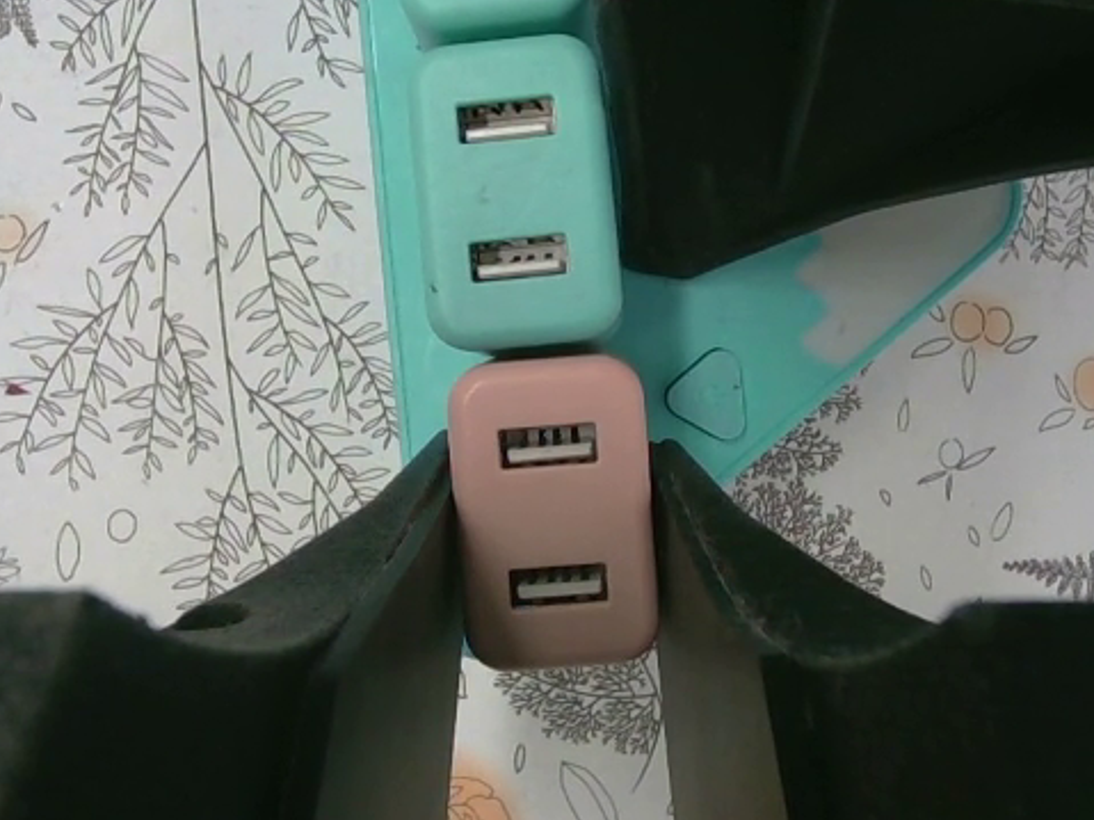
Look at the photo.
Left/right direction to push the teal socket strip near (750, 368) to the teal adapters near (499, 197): left.
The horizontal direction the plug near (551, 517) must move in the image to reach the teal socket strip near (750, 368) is right.
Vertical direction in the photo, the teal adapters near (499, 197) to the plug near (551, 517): down.
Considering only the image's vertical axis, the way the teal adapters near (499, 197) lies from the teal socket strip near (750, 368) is up.
